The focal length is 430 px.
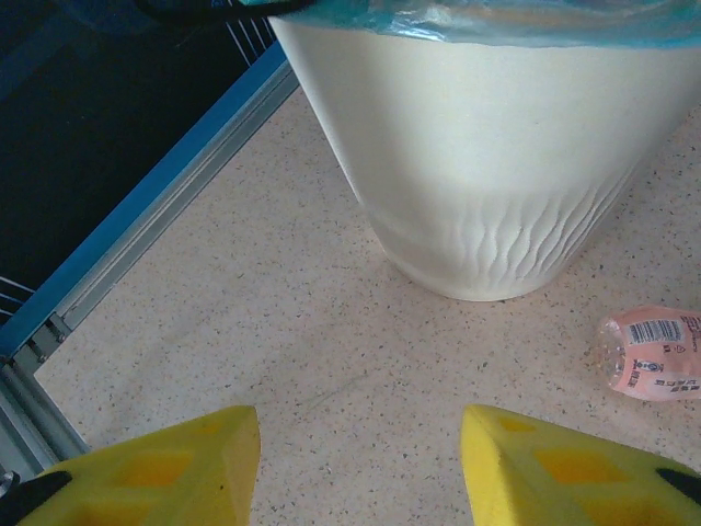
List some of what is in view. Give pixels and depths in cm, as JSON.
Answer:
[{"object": "pink bottle", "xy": [652, 351], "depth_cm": 29.7}]

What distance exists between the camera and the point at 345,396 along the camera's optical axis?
39.5 centimetres

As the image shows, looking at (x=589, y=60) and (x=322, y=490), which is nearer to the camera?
(x=589, y=60)

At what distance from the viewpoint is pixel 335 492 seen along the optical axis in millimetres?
363

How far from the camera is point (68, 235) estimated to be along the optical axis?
1.794ft

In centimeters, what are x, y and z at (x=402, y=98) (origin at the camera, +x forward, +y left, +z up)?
(17.5, -2.1, 6.9)

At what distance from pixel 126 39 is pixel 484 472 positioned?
0.58 m

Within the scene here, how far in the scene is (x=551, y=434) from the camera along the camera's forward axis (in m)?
0.07

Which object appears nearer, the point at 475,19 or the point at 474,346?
the point at 475,19

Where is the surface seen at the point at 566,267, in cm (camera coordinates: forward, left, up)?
(38.8, -19.5, 0.0)

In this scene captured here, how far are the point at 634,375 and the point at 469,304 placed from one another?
0.472 feet

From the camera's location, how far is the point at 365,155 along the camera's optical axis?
244mm

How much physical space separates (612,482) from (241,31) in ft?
2.22

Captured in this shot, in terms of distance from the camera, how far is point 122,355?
0.47m

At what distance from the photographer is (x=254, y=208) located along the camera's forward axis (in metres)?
0.51

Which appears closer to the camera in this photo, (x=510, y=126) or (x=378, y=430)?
(x=510, y=126)

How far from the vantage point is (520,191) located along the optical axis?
0.22 m

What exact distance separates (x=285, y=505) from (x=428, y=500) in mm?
123
